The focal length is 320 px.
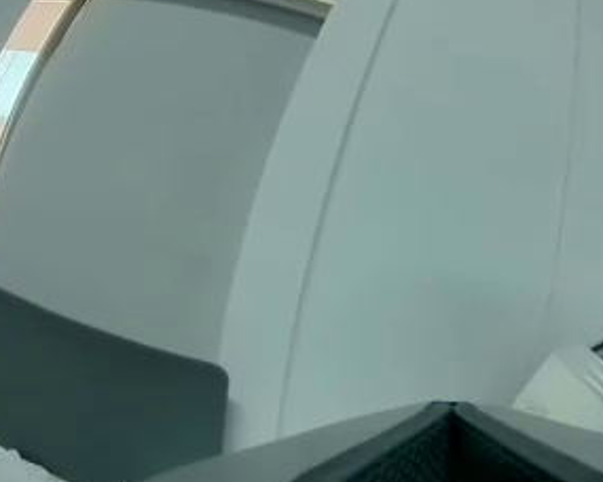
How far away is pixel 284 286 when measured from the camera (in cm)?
47.0

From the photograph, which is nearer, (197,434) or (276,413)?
(197,434)

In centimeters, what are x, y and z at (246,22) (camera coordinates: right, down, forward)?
(-16.7, -50.9, 73.3)

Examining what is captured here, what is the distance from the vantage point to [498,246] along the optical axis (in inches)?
18.39

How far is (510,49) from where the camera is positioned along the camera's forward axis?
0.511m

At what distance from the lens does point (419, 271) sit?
1.545 ft

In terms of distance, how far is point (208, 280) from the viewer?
0.655 m

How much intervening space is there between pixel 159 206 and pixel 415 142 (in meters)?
0.514

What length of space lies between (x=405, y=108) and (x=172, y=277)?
0.536 m

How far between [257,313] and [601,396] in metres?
0.424

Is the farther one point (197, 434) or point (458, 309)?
point (458, 309)

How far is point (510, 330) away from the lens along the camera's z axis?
44.9 centimetres

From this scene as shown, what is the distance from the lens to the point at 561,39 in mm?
512

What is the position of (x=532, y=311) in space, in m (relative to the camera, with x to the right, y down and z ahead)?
(0.394, 0.130, 0.450)

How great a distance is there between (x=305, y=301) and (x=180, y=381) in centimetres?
19.3

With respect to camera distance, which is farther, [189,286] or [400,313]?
[189,286]

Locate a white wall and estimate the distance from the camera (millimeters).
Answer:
(472, 102), 498 millimeters

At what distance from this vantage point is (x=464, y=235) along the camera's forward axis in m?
0.472
